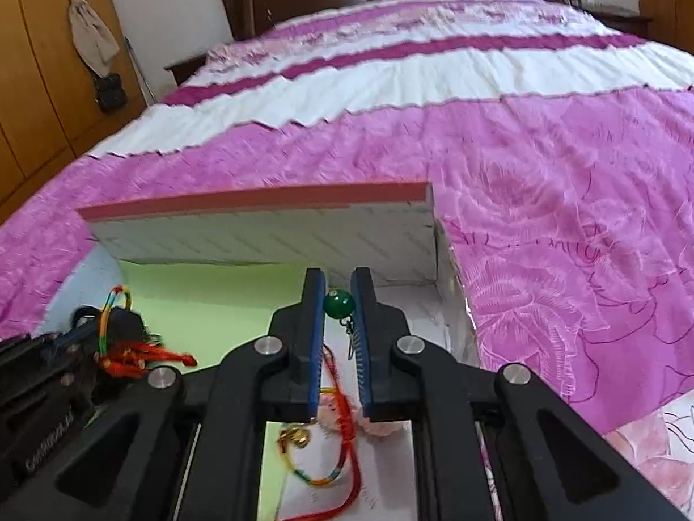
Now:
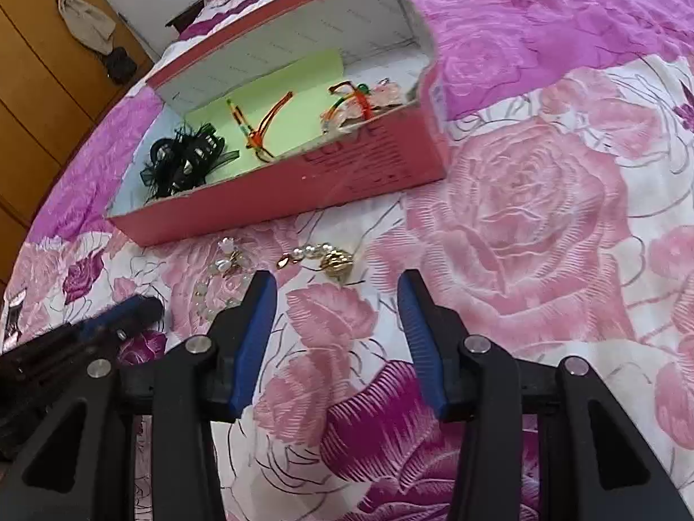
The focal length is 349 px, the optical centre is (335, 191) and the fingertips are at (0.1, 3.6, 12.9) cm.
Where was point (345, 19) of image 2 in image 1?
[347, 240]
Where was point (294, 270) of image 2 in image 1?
out of view
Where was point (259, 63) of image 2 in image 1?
[216, 250]
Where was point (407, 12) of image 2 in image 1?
[440, 252]
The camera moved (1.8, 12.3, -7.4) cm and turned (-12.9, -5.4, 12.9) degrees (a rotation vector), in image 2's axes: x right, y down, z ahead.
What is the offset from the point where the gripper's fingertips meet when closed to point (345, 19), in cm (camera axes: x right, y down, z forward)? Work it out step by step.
In image 1: (347, 240)
Lens distortion: too large to triangulate
Depth ≈ 26.3 cm
Right of the camera ≈ 0.8 cm
Down from the camera ≈ -14.2 cm
From the fingertips = (right, down, depth) - fingertips = (0.8, -14.2, 26.3) - (0.1, 3.6, 12.9) = (0.7, -17.8, 13.4) cm
Between the fingers? no
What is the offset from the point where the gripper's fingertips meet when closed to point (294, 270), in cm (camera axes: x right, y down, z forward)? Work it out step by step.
In image 1: out of view, so can't triangulate
Depth ≈ 18.9 cm
Right of the camera = (x - centre x) * depth / focal length = (294 - 335) * 18.9 / 349 = -2.2 cm
Down from the camera = (y - centre y) * depth / focal length = (270 - 191) * 18.9 / 349 = 4.3 cm
From the fingertips = (right, down, depth) - fingertips = (-2.2, 4.3, 18.9) - (0.1, 3.6, 12.9) = (-2.3, 0.7, 6.0) cm
Between the fingers? no
